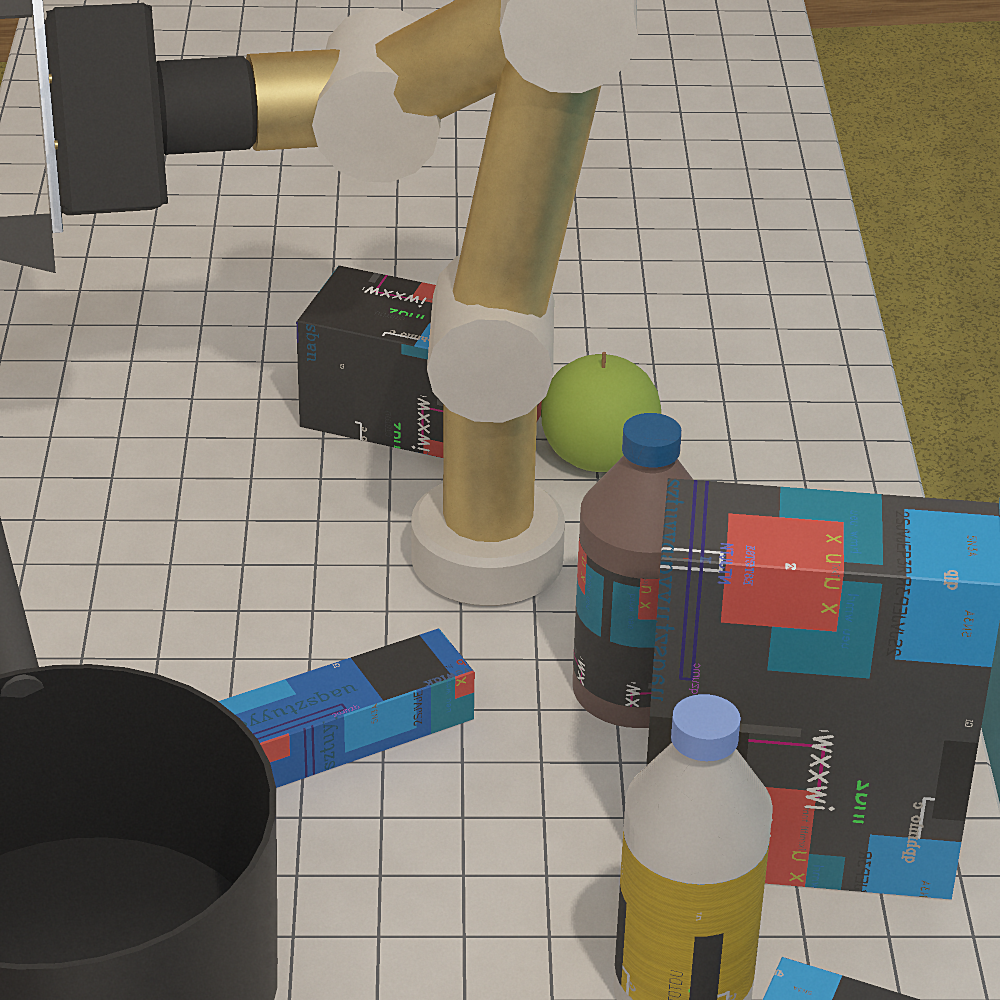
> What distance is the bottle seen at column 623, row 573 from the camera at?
It's about 1.37 metres away.
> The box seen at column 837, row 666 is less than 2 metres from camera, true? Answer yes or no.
yes
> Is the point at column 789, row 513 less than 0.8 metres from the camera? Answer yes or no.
no
